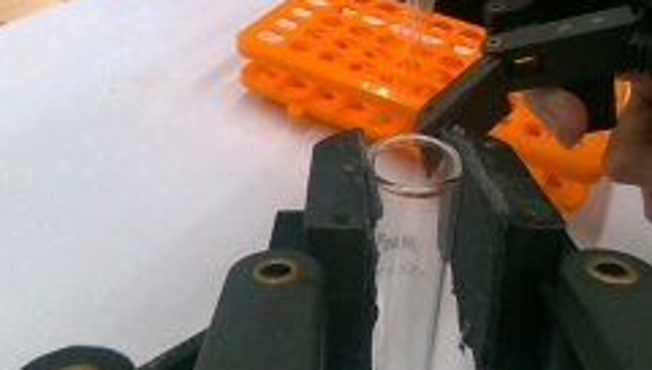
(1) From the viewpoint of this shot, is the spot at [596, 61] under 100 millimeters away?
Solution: No.
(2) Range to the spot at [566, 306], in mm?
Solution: 71
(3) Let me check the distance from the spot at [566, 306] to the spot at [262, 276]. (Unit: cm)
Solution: 3.7
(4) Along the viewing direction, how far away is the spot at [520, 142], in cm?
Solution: 32.8
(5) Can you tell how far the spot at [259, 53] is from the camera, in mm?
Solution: 377
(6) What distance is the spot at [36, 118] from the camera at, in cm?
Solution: 37.8
